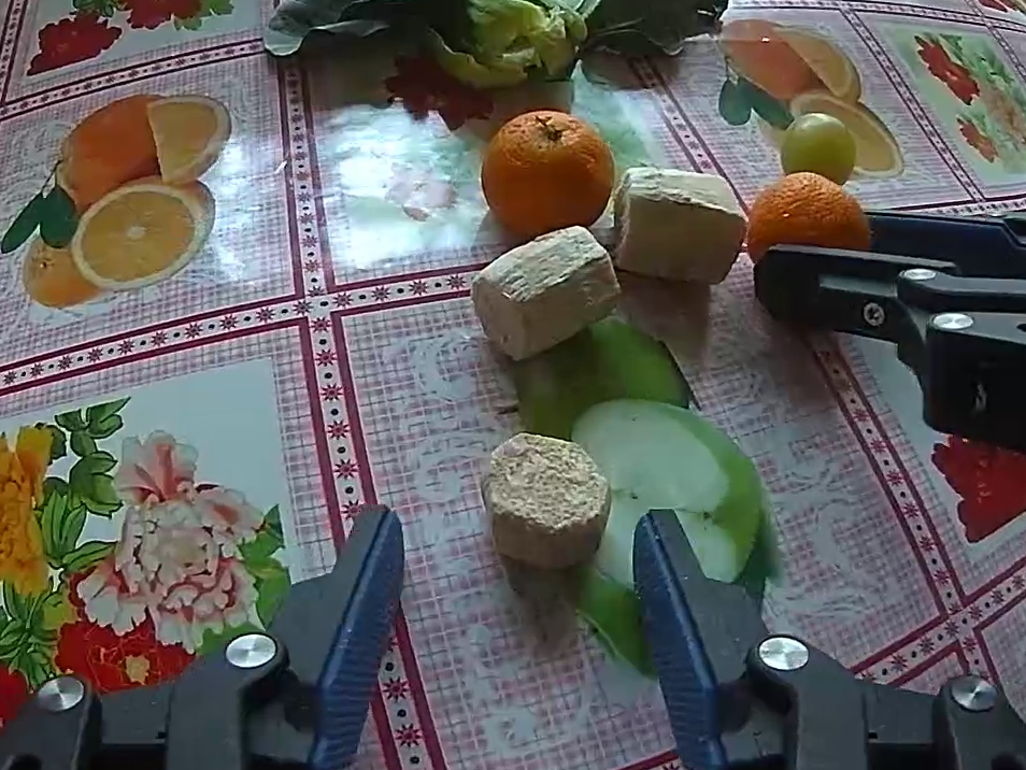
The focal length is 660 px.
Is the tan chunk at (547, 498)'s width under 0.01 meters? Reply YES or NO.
NO
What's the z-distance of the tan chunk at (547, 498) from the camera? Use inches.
4.6 inches
